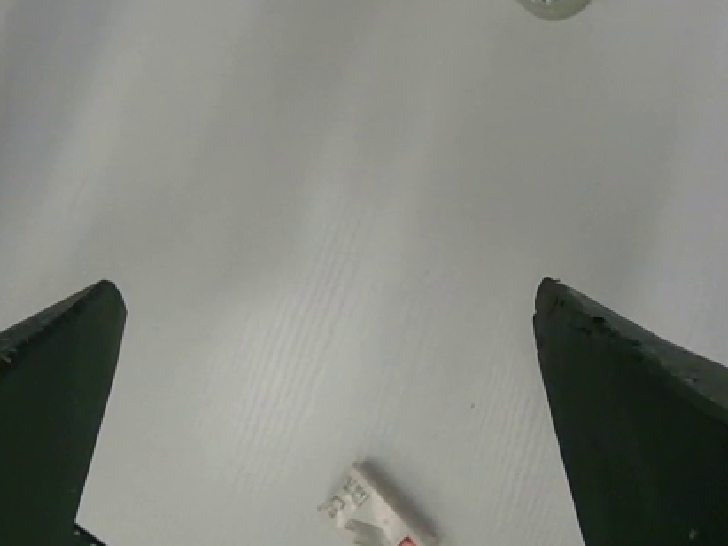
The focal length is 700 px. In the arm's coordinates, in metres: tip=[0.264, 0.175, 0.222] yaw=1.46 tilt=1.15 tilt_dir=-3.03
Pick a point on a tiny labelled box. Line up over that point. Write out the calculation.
Tiny labelled box: pixel (390, 538)
Spot straight below the gripper: (524, 333)
Gap right in the image ≈ -0.065 m
Gap up in the image ≈ -0.095 m
Image right, in the arm's axes = (cos(yaw), sin(yaw)) = (cos(1.46), sin(1.46)) = (0.111, 0.994)
Image up, in the arm's axes = (-sin(yaw), cos(yaw)) = (-0.994, 0.111)
Move = gap right × image right + gap up × image up = -0.065 × (0.111, 0.994) + (-0.095) × (-0.994, 0.111) = (0.087, -0.075) m
New position = tip + move = (0.264, 0.175) + (0.087, -0.075) = (0.351, 0.100) m
Length of the move = √(0.087² + (-0.075)²) = 0.115 m
Lined up before the move (within 0.02 m)? 0.115 ≥ 0.02, so no
